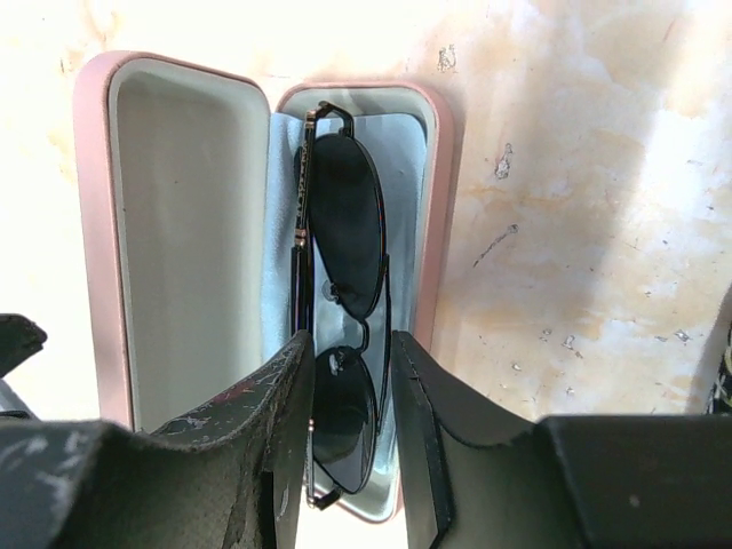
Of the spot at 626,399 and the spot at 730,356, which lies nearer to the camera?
The spot at 730,356.

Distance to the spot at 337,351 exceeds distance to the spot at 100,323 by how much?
About 0.040 metres further away.

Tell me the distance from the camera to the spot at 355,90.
It's roughly 0.147 metres from the lens.

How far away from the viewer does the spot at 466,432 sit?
That's 0.067 metres.

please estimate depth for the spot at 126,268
It's about 0.120 metres away.

